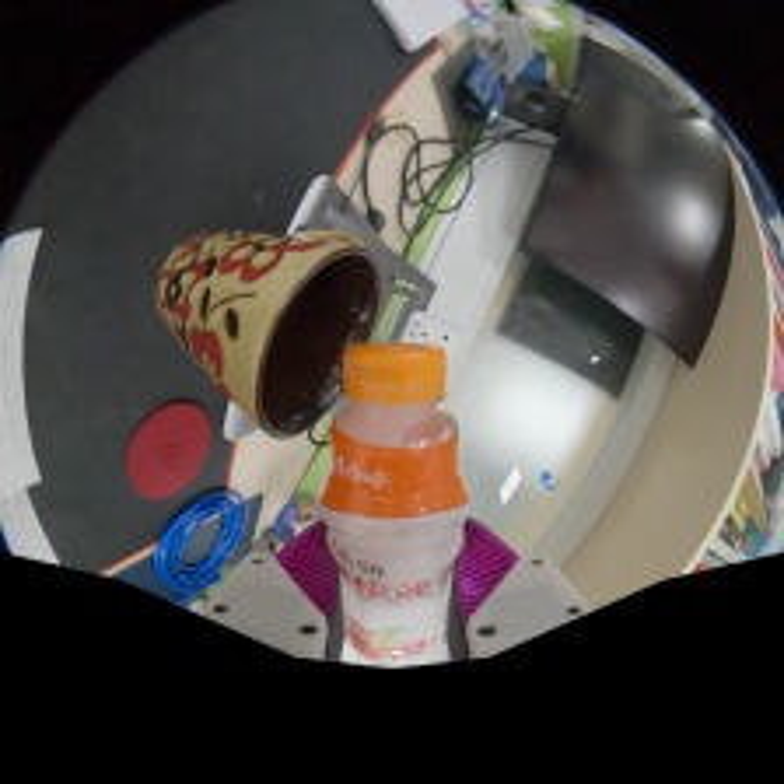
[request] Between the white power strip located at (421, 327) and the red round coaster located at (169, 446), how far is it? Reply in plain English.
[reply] Measured in 3D, the distance from the red round coaster located at (169, 446) to the white power strip located at (421, 327) is 33.8 cm.
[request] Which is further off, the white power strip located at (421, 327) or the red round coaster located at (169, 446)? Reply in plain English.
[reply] When the white power strip located at (421, 327) and the red round coaster located at (169, 446) are compared by camera distance, the farther is the white power strip.
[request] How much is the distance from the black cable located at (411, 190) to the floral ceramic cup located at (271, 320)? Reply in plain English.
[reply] As the crow flies, the black cable located at (411, 190) to the floral ceramic cup located at (271, 320) is 34.6 cm.
